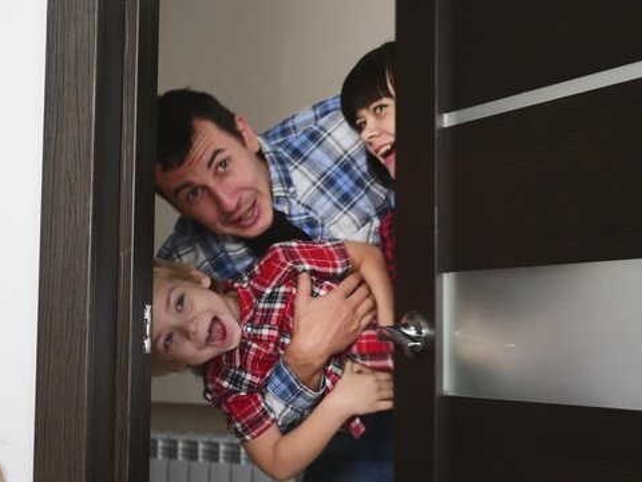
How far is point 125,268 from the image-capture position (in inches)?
62.3

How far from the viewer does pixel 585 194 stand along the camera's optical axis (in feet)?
4.00

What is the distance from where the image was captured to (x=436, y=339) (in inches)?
54.9

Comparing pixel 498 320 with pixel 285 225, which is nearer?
pixel 498 320

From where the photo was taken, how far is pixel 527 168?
1290 mm

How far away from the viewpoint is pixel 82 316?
1508mm

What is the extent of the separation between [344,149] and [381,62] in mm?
264

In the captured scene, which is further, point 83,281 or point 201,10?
point 201,10

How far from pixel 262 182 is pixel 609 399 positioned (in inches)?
63.7

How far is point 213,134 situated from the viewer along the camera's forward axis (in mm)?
2720

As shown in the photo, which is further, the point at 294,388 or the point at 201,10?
the point at 201,10

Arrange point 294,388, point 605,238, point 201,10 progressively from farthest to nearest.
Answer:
point 201,10 > point 294,388 > point 605,238

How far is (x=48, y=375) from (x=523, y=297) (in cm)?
75

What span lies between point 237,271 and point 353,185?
419 millimetres

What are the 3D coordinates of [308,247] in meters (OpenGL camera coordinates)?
(-0.03, -0.02, -2.53)

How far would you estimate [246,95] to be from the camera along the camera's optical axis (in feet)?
10.7

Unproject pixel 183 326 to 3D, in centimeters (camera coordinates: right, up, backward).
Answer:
(-37, -23, -258)

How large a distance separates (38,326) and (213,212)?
120 cm

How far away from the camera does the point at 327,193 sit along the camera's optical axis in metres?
2.59

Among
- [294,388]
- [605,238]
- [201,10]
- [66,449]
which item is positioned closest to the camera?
[605,238]

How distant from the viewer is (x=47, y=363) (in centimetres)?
152

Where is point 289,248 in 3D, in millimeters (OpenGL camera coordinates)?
(-83, -19, -2526)

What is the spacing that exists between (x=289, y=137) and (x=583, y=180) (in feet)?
5.09
